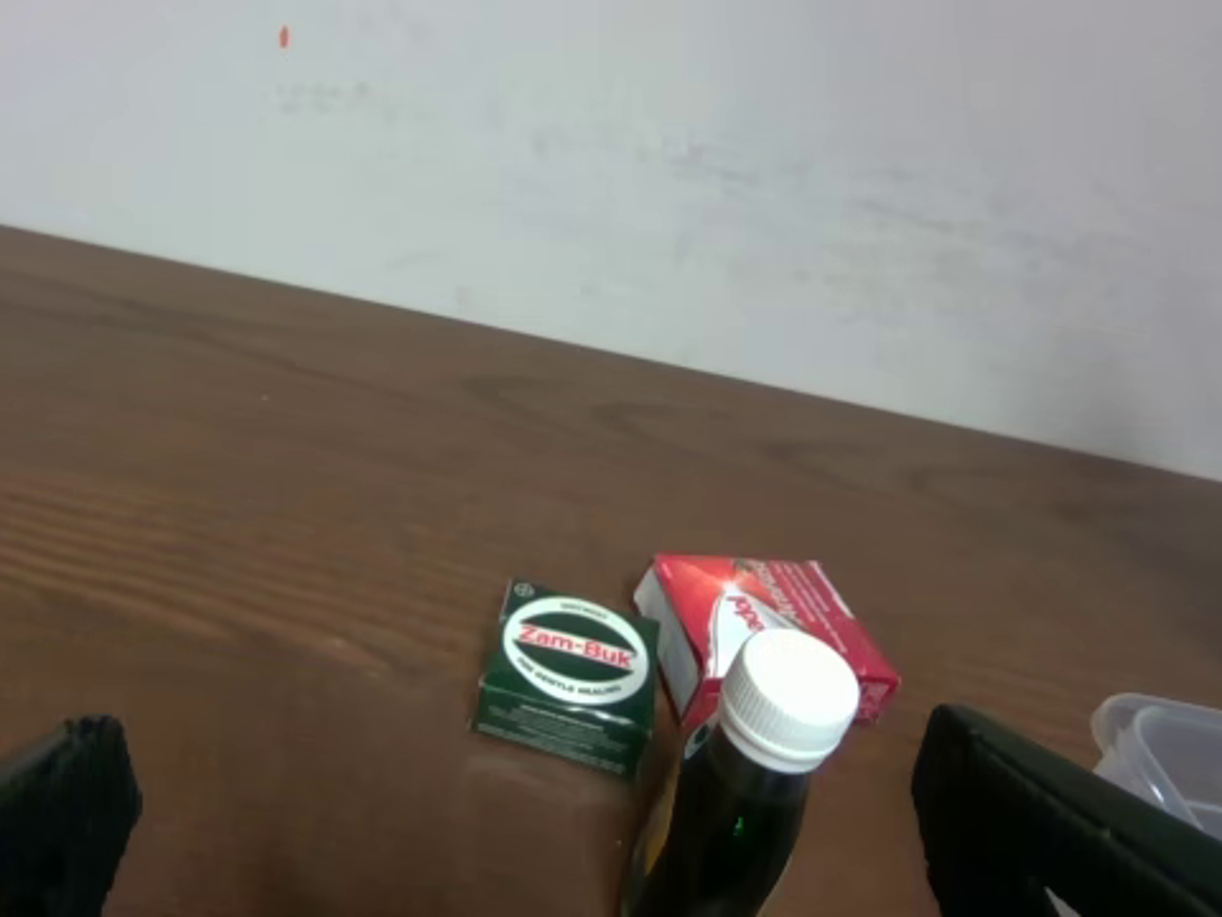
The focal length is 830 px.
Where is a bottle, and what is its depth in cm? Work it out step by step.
Pixel: (716, 839)
Edges: (682, 759), (800, 813)
Size in the image = √((800 − 682)² + (813 − 759)²) = 130 px
True size ≈ 3.0 cm
Distance = focal length × true size ÷ size in the image = 830 × 3.0 ÷ 130 = 19.2 cm
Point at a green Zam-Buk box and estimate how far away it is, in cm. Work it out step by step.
Pixel: (568, 676)
Edges: (493, 653), (653, 703)
Size in the image = √((653 − 493)² + (703 − 653)²) = 168 px
True size ≈ 6.0 cm
Distance = focal length × true size ÷ size in the image = 830 × 6.0 ÷ 168 = 29.6 cm
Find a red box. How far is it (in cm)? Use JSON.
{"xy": [711, 597], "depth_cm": 33.5}
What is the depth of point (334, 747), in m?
0.284
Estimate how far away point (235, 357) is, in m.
0.505
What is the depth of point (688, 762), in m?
0.210
